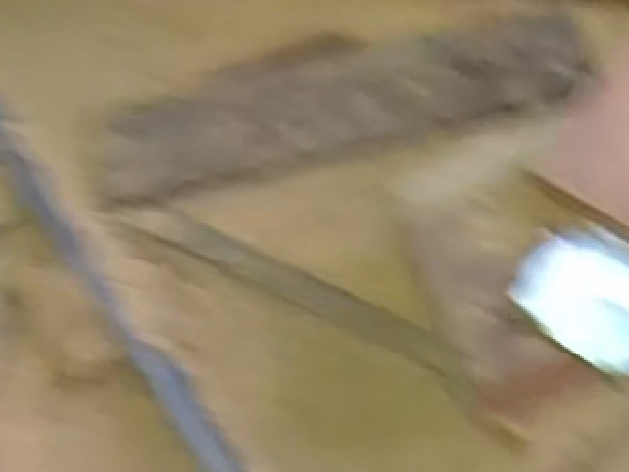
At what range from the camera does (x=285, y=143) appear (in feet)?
5.101

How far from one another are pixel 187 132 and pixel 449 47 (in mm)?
415

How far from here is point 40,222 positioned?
1597 mm

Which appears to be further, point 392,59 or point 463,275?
point 392,59

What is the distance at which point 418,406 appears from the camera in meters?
1.412

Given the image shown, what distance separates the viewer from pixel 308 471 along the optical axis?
1.415 metres

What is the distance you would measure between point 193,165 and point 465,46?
1.463 feet

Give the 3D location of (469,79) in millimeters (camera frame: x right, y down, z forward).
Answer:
(234, -237, 1655)

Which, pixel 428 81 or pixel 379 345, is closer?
pixel 379 345

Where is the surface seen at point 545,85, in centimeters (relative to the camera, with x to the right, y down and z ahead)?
(34.8, -22.7, 163.8)

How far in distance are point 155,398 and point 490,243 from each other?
476mm

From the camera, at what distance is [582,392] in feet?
4.528

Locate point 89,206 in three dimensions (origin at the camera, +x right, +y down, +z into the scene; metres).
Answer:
(-0.321, -0.042, 1.615)

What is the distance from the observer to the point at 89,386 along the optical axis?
56.23 inches

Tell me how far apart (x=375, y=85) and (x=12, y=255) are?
0.579 meters

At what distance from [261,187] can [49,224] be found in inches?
12.06

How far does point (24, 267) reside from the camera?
5.086 ft

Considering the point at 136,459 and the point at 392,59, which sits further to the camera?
the point at 392,59

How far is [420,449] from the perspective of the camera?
4.603 ft

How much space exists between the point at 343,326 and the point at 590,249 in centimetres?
36.1

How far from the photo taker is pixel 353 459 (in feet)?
4.624
